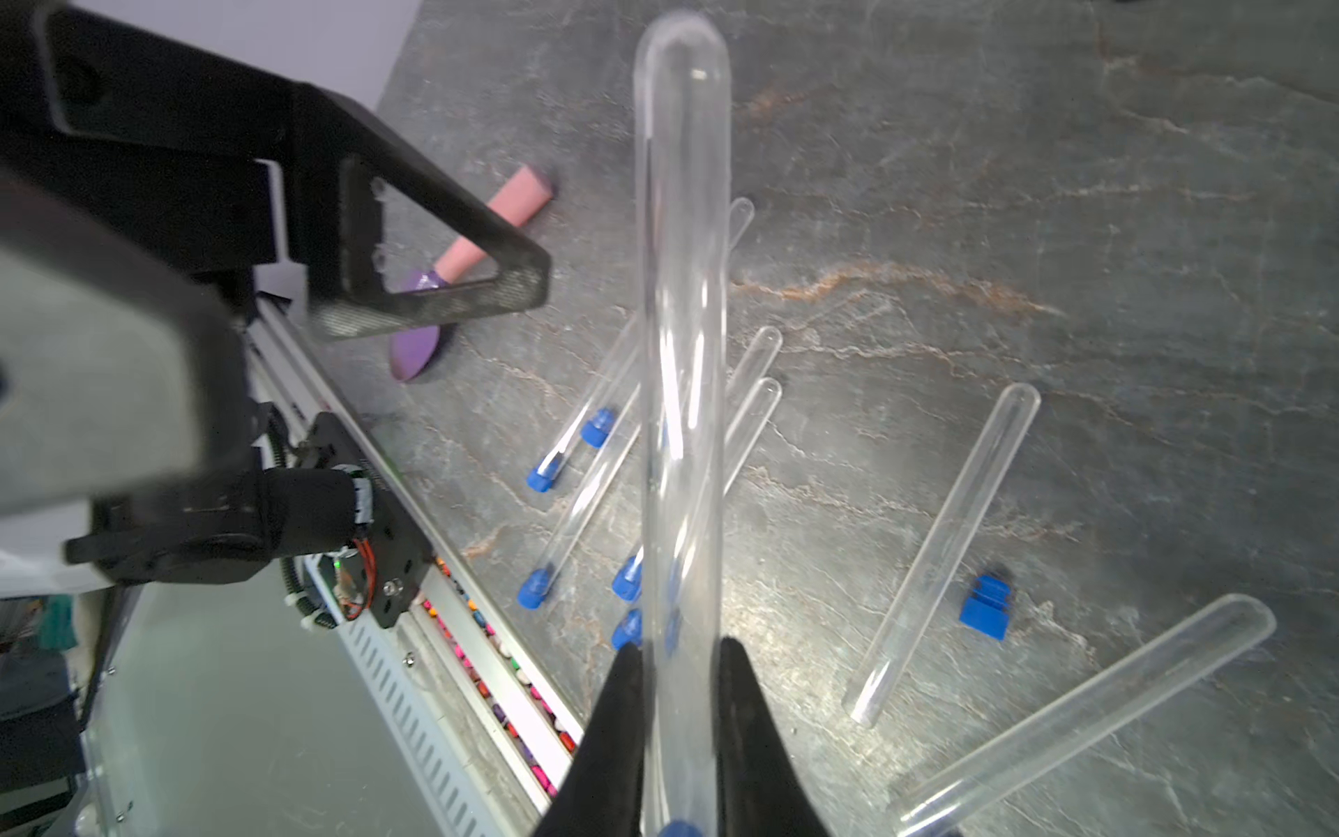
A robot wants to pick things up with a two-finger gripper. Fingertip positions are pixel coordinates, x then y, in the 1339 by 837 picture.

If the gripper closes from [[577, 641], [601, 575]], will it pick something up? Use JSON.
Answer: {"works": false, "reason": "misses"}

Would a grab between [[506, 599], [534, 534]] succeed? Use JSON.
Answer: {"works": false, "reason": "misses"}

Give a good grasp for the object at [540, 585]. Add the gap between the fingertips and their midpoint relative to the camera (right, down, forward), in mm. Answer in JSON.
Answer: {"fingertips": [[525, 568], [559, 605]], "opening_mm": 34, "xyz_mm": [-82, 105, 296]}

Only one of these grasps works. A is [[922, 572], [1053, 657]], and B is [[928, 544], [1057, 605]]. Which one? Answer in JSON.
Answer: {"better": "A", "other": "slips"}

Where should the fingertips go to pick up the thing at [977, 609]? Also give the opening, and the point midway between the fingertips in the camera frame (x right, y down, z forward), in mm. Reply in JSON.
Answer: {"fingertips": [[918, 568], [1063, 655]], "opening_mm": 55, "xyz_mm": [129, 78, 193]}

